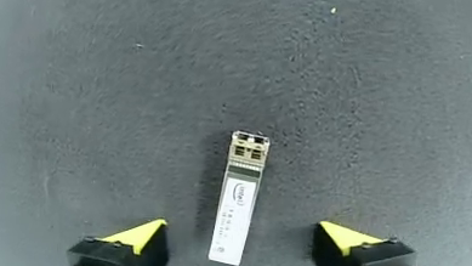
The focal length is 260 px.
Q1. Tell me the distance from the viewpoint to the optical module at column 239, row 201.
A1. I'd say 9.4 cm.

Q2. How far should the jaws open to grab the optical module at column 239, row 201?
A2. Around 1.3 cm across.

